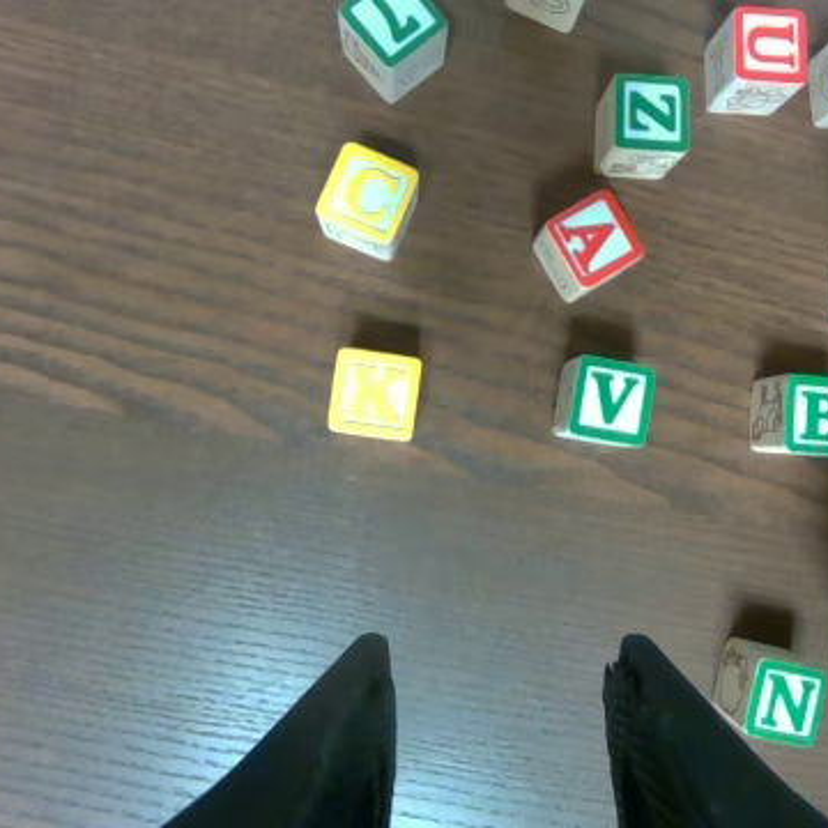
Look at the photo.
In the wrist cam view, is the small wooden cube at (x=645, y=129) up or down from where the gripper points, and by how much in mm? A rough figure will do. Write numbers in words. up: forty-five millimetres
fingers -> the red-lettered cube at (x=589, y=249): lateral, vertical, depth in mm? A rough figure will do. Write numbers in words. right: thirty-five millimetres / up: five millimetres / forward: two hundred six millimetres
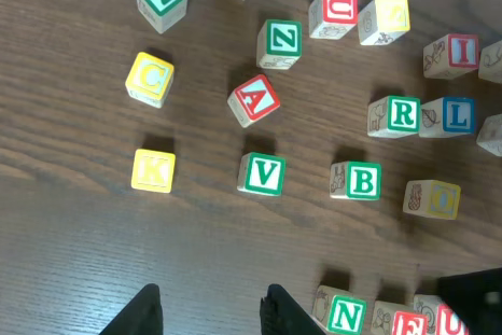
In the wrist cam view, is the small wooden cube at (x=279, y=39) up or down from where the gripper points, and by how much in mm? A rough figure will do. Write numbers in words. up: fifty-one millimetres
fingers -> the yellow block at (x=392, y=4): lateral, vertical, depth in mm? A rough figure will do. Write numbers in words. right: one hundred fifty-six millimetres / up: seventy-seven millimetres / forward: two hundred sixty millimetres
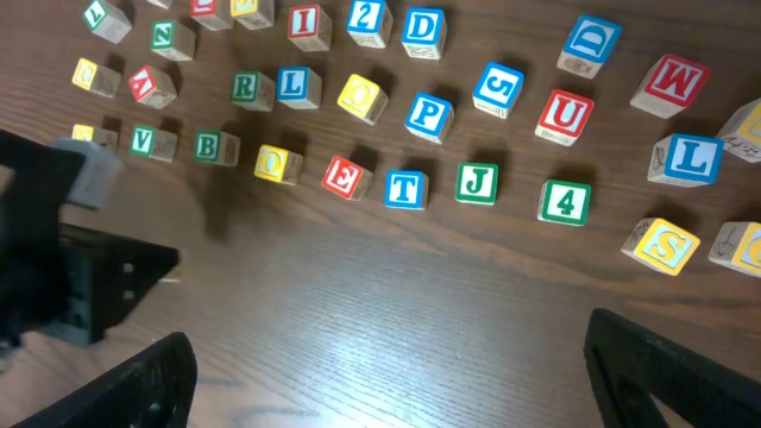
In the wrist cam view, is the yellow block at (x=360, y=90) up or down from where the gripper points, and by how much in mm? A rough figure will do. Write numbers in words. up: twenty-nine millimetres
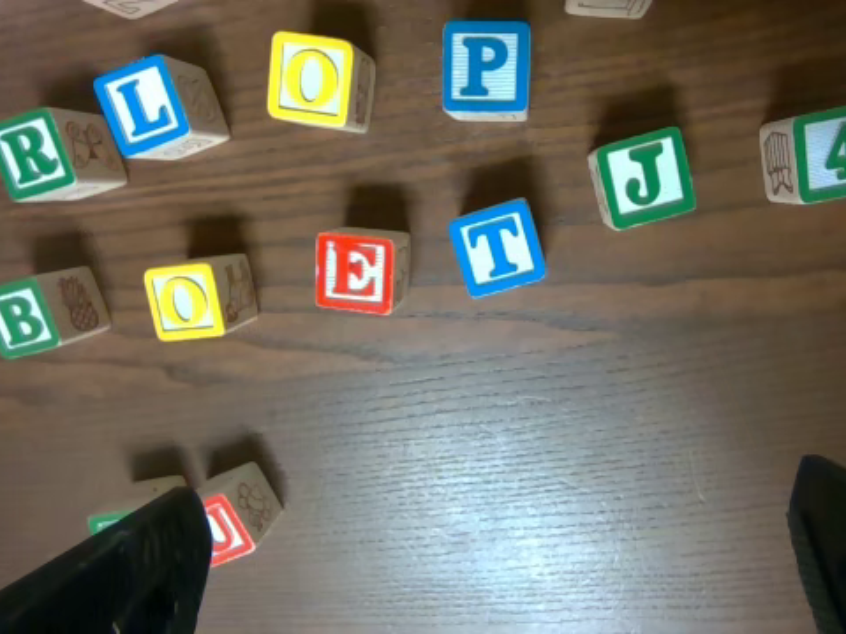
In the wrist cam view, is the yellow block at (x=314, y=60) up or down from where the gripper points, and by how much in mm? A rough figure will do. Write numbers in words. up: sixty-nine millimetres
